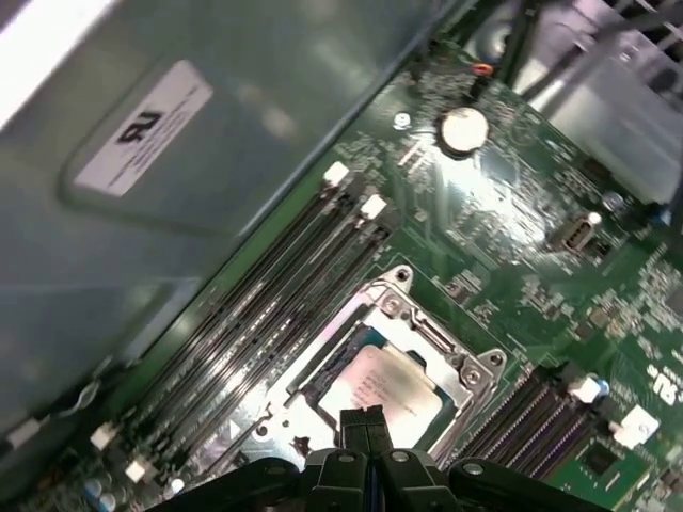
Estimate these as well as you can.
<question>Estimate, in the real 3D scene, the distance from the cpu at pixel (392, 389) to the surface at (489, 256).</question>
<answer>Somewhere around 7.3 cm.</answer>
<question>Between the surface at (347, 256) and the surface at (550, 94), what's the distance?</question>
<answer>roughly 12.9 cm</answer>
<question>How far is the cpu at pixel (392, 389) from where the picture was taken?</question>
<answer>The camera is 18.1 cm from the cpu at pixel (392, 389).</answer>
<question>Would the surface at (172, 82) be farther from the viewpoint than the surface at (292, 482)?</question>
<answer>no</answer>
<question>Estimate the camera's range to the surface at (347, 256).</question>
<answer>It's about 18.9 cm away.</answer>
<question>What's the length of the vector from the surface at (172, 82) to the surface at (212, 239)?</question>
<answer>Straight line: 9.0 cm.</answer>
